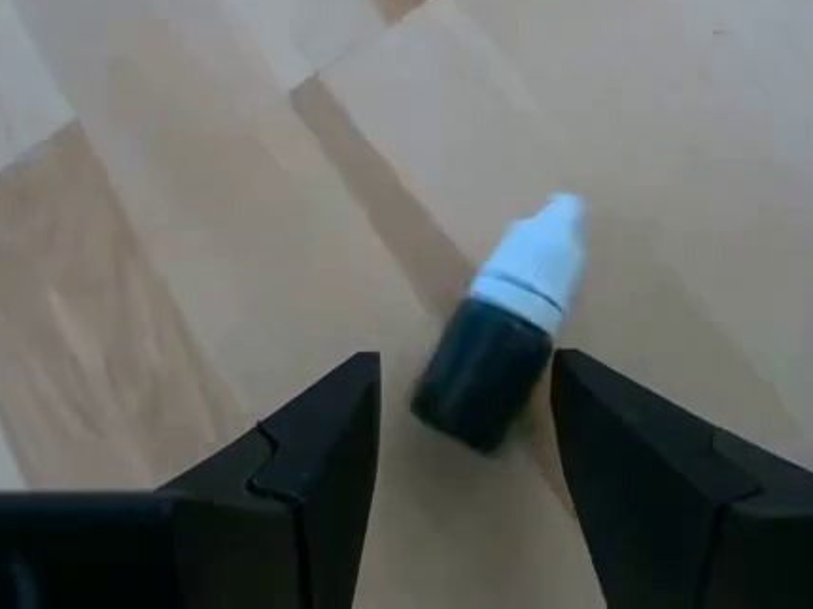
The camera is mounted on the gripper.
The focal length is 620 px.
Q: How should the jaws travel relative to themselves to get to the small dropper bottle seen at (483, 371)?
A: Right by 1 mm / up by 6 mm / back by 7 mm
